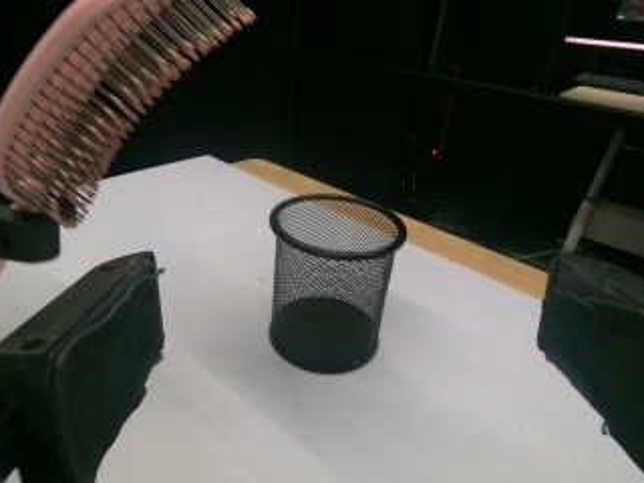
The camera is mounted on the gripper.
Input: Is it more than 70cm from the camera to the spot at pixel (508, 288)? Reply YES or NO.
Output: NO.
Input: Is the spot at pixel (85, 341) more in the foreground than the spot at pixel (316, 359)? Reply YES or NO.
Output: YES.
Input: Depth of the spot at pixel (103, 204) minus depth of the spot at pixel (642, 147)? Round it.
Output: Just about -93cm.
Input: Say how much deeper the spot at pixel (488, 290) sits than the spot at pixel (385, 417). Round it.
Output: Around 14cm, I think.
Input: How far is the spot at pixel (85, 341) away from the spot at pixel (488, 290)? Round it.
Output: Around 40cm, point to point.
